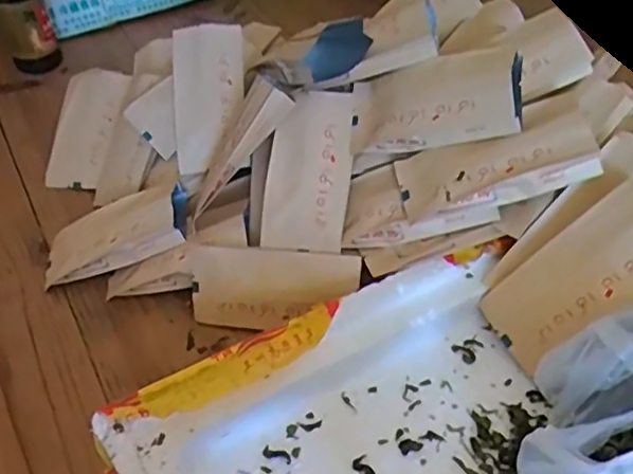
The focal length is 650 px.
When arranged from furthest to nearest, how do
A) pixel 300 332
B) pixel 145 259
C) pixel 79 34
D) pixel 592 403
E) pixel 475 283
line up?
pixel 79 34 > pixel 145 259 > pixel 475 283 > pixel 300 332 > pixel 592 403

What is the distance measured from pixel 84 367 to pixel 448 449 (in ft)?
0.74

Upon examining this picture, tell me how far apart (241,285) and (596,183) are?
8.55 inches

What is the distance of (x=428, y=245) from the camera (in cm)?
39.0

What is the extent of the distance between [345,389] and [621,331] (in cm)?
14.4

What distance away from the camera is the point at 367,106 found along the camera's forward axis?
426 mm

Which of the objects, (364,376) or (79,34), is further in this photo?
(79,34)

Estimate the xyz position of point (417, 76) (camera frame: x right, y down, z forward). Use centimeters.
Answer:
(6.3, -10.0, 40.5)

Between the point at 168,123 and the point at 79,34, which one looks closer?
the point at 168,123

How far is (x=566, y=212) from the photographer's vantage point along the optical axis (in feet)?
1.20

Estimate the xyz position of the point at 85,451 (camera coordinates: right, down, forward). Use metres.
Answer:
(-0.128, 0.118, 0.358)

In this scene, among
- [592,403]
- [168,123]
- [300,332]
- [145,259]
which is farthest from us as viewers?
[168,123]

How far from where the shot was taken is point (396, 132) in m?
0.40

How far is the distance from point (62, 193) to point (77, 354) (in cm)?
16.9

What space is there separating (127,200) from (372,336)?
0.672 feet

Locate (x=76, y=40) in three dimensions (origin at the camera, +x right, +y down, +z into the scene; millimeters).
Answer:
(-264, -216, 714)

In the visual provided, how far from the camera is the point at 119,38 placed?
28.52 inches

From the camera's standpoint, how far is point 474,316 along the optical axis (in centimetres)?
38.7

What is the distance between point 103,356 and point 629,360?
0.30m

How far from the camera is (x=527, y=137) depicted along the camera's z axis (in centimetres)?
36.6

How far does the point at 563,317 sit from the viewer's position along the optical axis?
0.35m

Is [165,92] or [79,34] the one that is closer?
[165,92]

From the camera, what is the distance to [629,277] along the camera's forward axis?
0.33 meters
